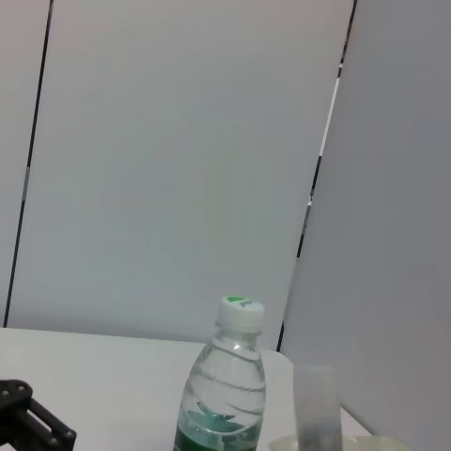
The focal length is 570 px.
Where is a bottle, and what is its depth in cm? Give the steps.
Position in the image: (228, 385)
Edge pixels: (190, 371), (264, 382)
Size in the image = sqrt((264 - 190)^2 + (382 - 371)^2) = 75 px
Physical size ≈ 5.3 cm
Distance from the camera = focal length * physical size / size in the image = 570 * 5.3 / 75 = 40.3 cm
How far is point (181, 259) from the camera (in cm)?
82.4
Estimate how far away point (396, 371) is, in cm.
63.0
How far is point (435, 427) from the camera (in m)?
0.568
